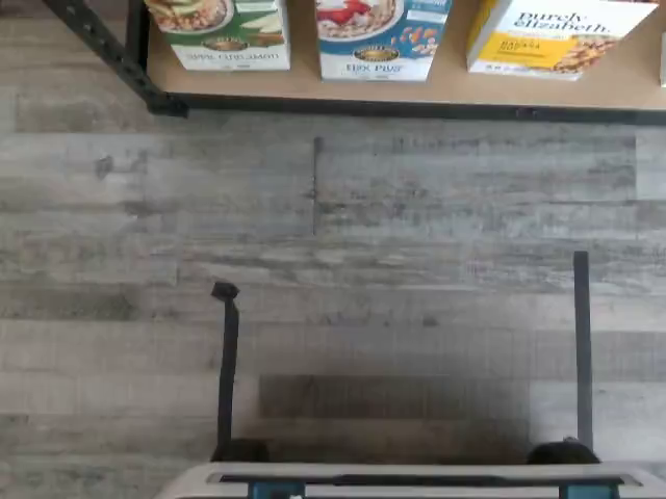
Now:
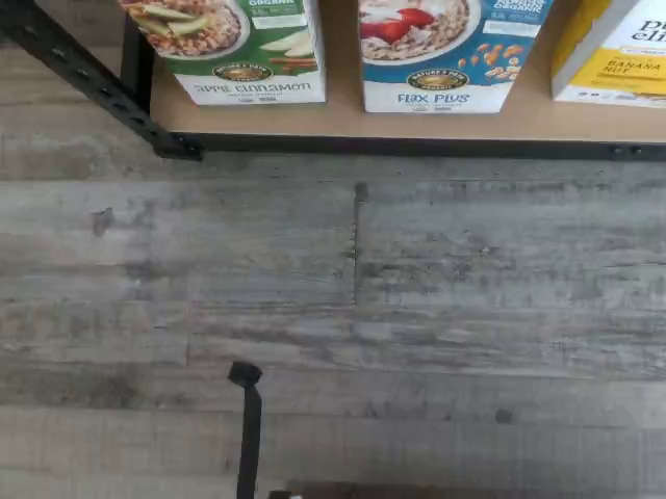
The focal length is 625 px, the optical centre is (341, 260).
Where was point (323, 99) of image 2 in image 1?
[288, 67]
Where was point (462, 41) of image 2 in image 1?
[392, 24]
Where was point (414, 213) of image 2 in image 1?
[362, 163]
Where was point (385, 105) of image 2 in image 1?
[337, 73]
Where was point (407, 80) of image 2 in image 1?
[353, 53]
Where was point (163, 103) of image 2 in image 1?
[159, 68]
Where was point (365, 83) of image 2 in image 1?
[321, 55]
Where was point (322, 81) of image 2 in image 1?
[287, 53]
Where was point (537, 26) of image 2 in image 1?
[445, 15]
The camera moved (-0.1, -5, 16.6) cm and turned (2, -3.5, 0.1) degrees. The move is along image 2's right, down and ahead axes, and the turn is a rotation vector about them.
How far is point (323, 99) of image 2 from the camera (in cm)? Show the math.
Same point in image 1: (288, 67)
Lens distortion: small
Without the rotation = (288, 67) rotated by (-2, 3.5, -0.1) degrees = (326, 91)
Parallax in y = 91 - 99 = -8 px, too small to triangulate
Estimated depth ≈ 59.1 cm
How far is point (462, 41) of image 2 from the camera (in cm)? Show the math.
Same point in image 1: (392, 24)
Lens distortion: small
Without the rotation = (392, 24) rotated by (-2, 3.5, -0.1) degrees = (429, 47)
Parallax in x = 429 - 462 = -33 px
Pixels from centre = 429 - 341 = 88 px
Depth = (focal length × move right - pixels from centre × move ahead) / parallax = (625 × (-0.1) - 88 × 16.6) / (-33) = (-62.5 - 1460.8) / (-33) = -1523.3 / (-33) = 46.2 cm
